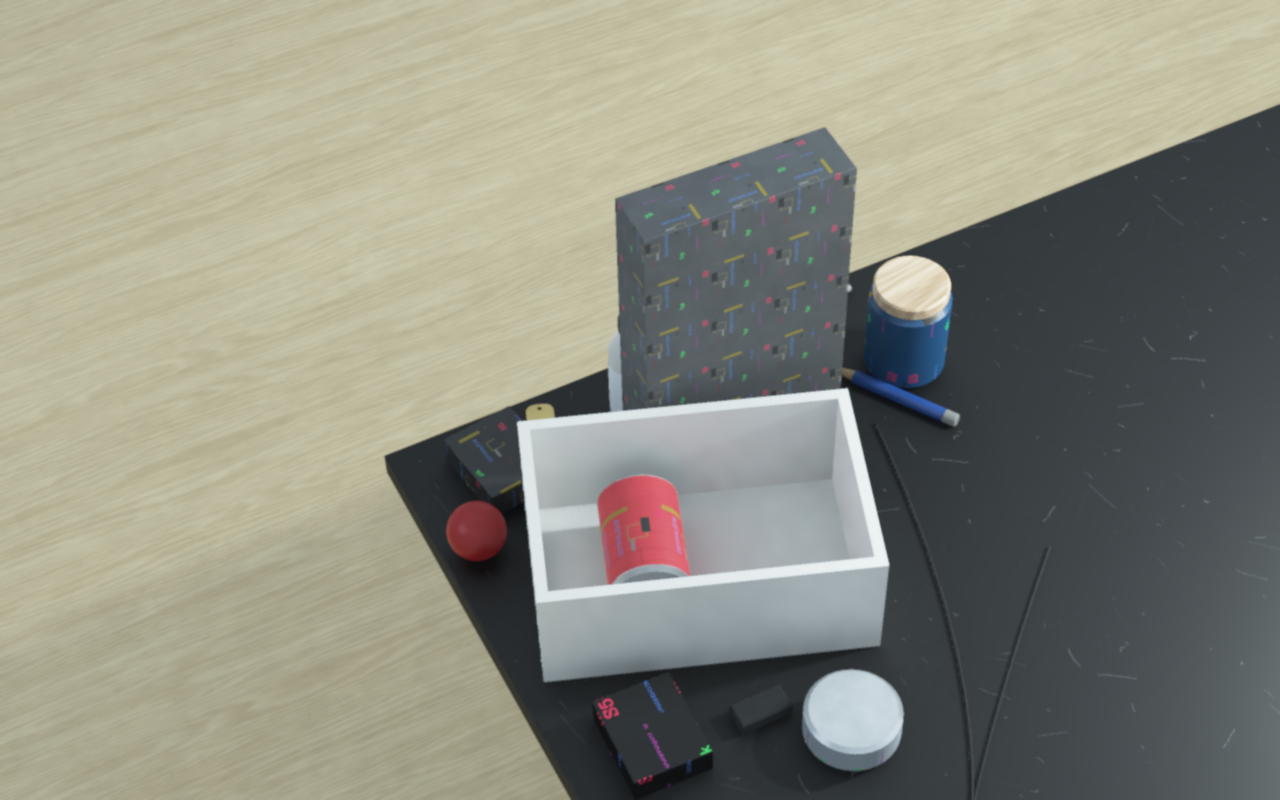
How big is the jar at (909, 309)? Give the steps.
Actual span ≈ 12.9 cm
Opposite edges: (902, 387), (914, 256)
Span in pixels = √((914 − 902)² + (387 − 256)²) = 132 px
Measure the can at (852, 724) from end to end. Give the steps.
Actual span ≈ 8.7 cm
Opposite edges: (852, 670), (852, 770)
Span in pixels = 770 − 670 = 100 px
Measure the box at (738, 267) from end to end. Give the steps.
Actual span ≈ 21.5 cm
Opposite edges: (618, 272), (849, 264)
Span in pixels = √((849 − 618)² + (272 − 264)²) = 231 px
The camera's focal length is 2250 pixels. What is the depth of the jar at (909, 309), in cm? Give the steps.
Depth = focal length × actual span ÷ span in pixels = 2250 × 12.9 ÷ 132 = 219.9 cm
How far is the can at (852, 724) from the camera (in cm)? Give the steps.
Depth = focal length × actual span ÷ span in pixels = 2250 × 8.7 ÷ 100 = 195.8 cm
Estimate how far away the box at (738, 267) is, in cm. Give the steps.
Depth = focal length × actual span ÷ span in pixels = 2250 × 21.5 ÷ 231 = 209.4 cm
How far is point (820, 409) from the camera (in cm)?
203.8
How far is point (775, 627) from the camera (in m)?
1.958
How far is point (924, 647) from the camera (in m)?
1.996
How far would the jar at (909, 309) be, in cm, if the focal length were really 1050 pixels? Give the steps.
Depth = focal length × actual span ÷ span in pixels = 1050 × 12.9 ÷ 132 = 102.6 cm
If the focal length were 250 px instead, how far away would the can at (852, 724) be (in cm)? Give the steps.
Depth = focal length × actual span ÷ span in pixels = 250 × 8.7 ÷ 100 = 21.8 cm
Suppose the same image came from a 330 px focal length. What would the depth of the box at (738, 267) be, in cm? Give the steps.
Depth = focal length × actual span ÷ span in pixels = 330 × 21.5 ÷ 231 = 30.7 cm
